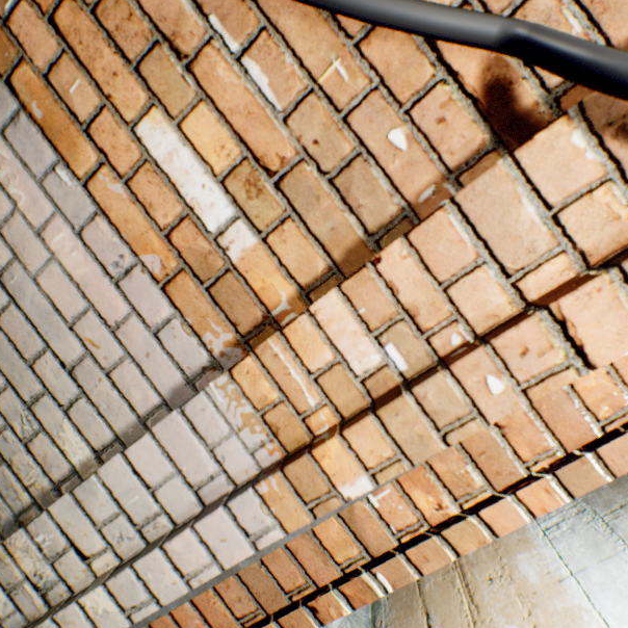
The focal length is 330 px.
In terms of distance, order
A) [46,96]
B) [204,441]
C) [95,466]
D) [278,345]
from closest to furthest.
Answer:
[278,345], [204,441], [46,96], [95,466]

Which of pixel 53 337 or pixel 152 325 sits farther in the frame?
pixel 53 337

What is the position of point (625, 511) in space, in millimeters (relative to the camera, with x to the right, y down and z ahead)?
(1913, 1212, 2060)

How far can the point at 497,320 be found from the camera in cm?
57

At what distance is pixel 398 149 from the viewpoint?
0.64m

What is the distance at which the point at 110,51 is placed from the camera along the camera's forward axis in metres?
0.74

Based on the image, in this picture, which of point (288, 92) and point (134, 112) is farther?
point (134, 112)

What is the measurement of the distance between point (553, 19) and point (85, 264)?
3.49 feet

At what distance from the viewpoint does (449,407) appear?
548 mm

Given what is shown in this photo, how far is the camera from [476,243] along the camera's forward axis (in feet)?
1.81

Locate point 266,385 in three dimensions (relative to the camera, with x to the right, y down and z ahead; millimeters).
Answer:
(-97, 145, 677)

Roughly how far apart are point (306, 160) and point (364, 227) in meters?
0.18

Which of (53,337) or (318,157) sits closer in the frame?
(318,157)

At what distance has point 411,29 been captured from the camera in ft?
1.85

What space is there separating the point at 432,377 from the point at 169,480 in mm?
627

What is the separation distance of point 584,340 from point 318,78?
65cm

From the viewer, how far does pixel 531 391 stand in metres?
0.52

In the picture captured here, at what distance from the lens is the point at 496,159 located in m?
0.61

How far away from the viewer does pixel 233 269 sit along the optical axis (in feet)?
2.50

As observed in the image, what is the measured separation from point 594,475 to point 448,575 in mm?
2267

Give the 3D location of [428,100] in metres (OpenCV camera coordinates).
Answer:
(0.21, -0.39, 0.62)

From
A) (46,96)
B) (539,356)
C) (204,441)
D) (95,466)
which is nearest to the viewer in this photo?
(539,356)

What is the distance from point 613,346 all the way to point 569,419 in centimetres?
44
